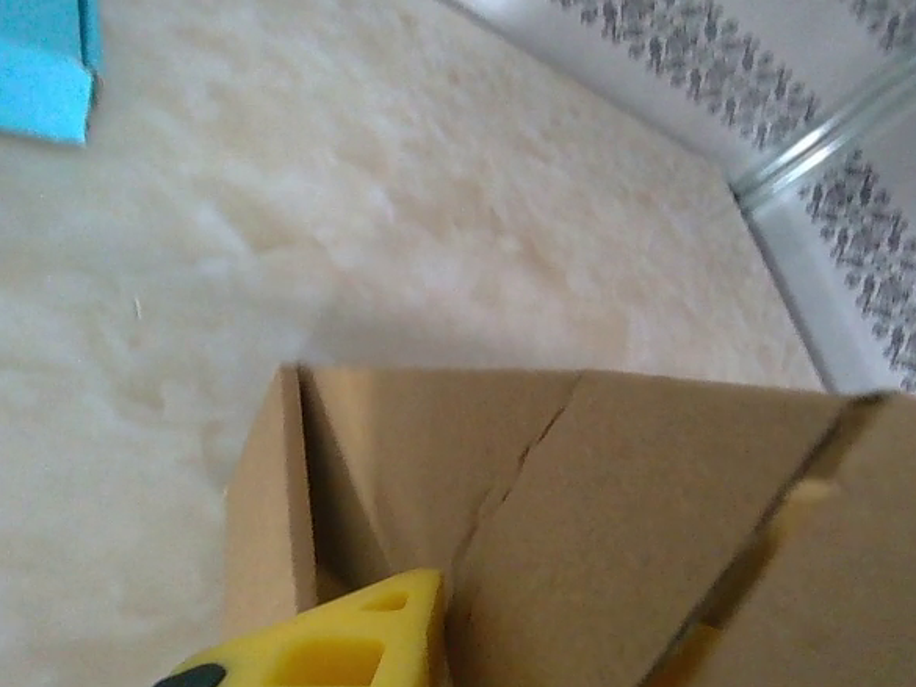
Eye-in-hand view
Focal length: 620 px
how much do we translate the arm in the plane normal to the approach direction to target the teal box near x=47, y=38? Adjust 0.133 m to the left and 0.084 m up.
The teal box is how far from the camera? Maybe 0.182 m.
